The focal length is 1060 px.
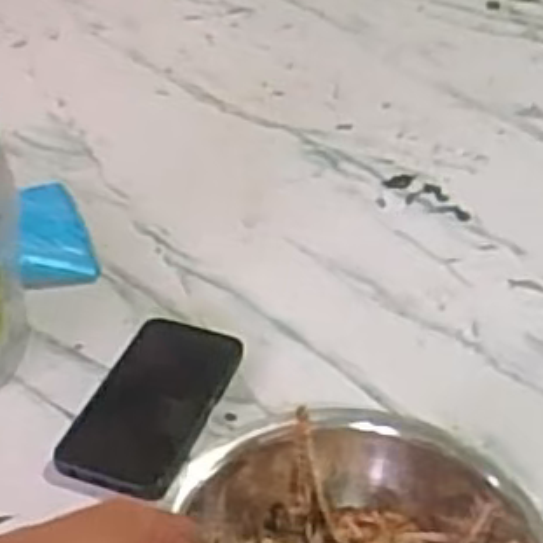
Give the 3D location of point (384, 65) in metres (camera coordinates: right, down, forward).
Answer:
(0.130, -0.237, 1.255)

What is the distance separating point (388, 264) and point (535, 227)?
15.1cm

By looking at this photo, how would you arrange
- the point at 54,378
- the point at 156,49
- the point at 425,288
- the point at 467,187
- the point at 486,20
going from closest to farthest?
1. the point at 54,378
2. the point at 425,288
3. the point at 467,187
4. the point at 156,49
5. the point at 486,20

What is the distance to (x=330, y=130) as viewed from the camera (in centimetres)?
111.7

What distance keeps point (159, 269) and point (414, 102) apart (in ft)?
1.375

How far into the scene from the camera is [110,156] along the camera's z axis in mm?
1039

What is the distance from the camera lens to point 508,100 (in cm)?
119.4

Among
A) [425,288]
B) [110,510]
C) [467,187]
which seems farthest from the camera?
[467,187]

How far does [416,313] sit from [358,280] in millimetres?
62

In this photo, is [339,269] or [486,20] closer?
[339,269]

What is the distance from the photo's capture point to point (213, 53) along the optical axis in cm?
126.6

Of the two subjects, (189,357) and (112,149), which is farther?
(112,149)

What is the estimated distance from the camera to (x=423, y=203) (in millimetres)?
1005

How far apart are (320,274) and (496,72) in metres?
0.477

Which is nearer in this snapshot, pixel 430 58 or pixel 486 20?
pixel 430 58

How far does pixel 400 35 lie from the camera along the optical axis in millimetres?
1353

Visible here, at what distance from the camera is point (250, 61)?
1254mm

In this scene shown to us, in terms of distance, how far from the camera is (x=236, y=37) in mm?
1331

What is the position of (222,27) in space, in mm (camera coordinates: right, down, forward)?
(-62, -305, 1351)

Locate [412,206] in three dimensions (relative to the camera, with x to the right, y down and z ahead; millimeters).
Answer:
(131, -59, 1001)

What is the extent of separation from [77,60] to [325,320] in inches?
21.35

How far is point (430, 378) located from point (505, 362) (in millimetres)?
70

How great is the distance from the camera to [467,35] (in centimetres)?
139.5
